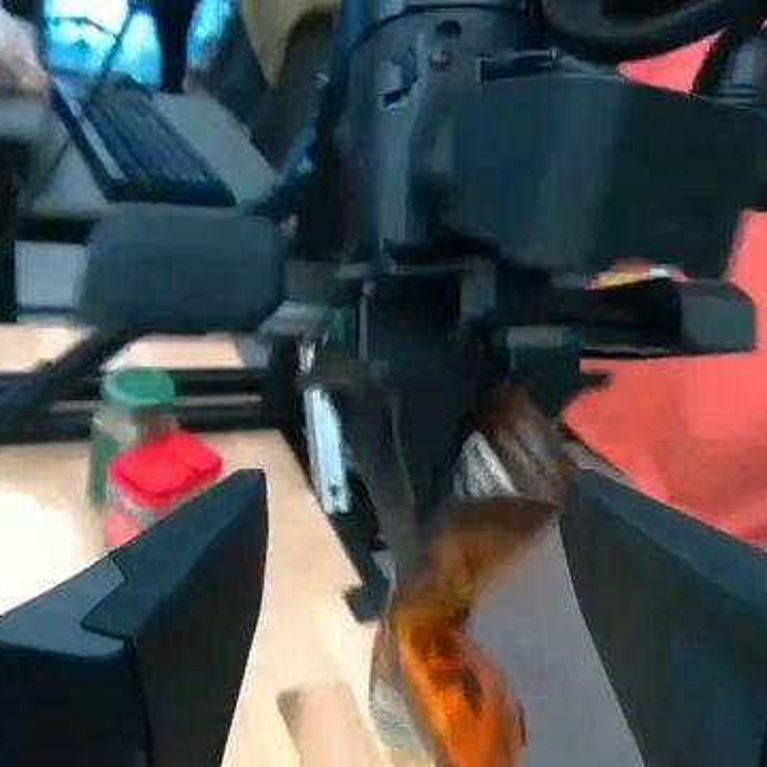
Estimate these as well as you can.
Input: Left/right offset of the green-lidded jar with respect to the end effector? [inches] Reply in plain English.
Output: Roughly 6 in to the left for the green-lidded jar.
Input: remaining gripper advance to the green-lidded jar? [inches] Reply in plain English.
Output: The green-lidded jar: 12 in.
